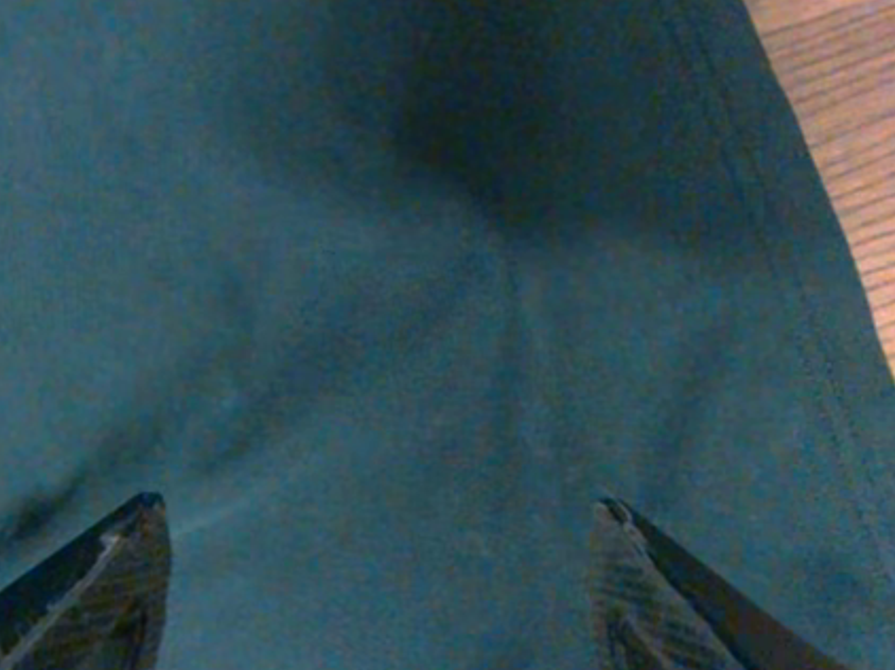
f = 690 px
**Horizontal alignment with the black fabric at 297,221 requires moving which way, left or right? Answer in JSON.**
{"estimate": "left"}

**Please report the distance between the lens and the black fabric at 297,221. [millimeters] Answer in JSON.**
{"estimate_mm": 190}

